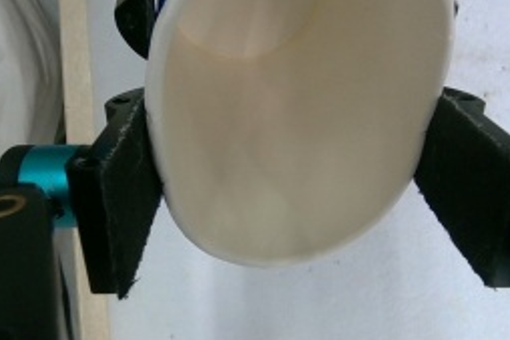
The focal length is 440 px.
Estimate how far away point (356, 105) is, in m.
0.114
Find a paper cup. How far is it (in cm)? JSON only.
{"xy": [304, 37], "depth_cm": 13.6}
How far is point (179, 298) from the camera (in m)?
0.205
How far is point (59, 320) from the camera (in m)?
0.050
